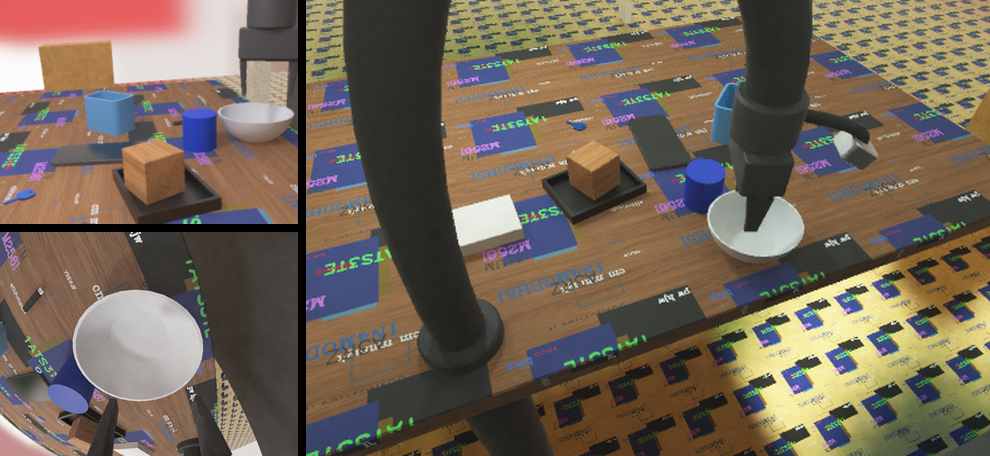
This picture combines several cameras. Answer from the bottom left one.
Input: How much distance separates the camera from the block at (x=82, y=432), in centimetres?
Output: 23.1 centimetres
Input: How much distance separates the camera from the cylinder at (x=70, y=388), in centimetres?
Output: 13.9 centimetres
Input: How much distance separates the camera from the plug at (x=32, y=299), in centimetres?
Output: 13.5 centimetres
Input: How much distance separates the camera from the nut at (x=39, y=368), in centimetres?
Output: 19.2 centimetres
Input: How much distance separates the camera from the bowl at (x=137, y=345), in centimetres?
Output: 17.6 centimetres
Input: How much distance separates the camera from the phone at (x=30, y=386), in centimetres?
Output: 21.5 centimetres
